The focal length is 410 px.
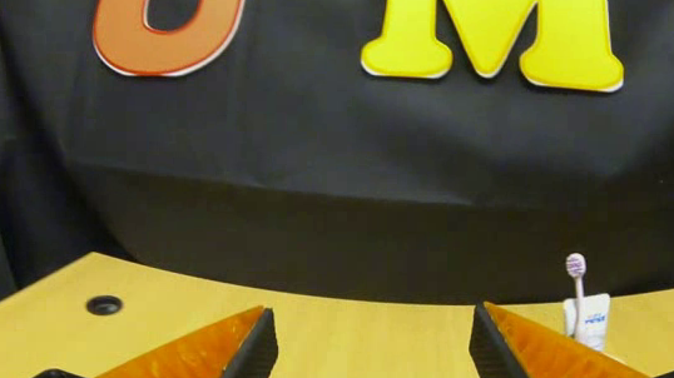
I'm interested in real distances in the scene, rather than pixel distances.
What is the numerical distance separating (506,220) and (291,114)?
0.337 metres

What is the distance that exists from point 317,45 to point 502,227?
38.0 cm

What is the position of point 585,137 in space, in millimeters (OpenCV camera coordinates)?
(335, -73, 458)

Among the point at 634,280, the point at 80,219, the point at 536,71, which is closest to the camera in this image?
the point at 536,71

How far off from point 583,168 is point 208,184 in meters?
0.523

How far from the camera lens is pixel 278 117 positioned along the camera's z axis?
0.515m

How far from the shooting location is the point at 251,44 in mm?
499

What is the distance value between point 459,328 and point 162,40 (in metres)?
0.625

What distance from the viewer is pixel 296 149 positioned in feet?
1.713

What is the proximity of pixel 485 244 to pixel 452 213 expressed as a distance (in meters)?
0.075

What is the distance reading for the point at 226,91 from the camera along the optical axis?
1.686 feet

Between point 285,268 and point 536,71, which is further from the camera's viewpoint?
point 285,268

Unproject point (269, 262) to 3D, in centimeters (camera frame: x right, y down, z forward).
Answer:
(-10.0, 12.3, 57.2)

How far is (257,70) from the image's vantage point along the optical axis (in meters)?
0.505

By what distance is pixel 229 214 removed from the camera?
553mm

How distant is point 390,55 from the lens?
478 millimetres

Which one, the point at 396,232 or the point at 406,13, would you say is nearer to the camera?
the point at 406,13

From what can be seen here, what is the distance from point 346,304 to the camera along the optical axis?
562mm

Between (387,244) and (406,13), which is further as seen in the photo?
(387,244)

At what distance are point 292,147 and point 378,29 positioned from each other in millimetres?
210

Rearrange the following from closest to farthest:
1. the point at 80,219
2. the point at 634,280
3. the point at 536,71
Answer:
the point at 536,71 < the point at 634,280 < the point at 80,219

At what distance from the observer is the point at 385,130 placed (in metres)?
0.503

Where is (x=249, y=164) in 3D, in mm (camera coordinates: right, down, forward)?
(-119, -36, 532)
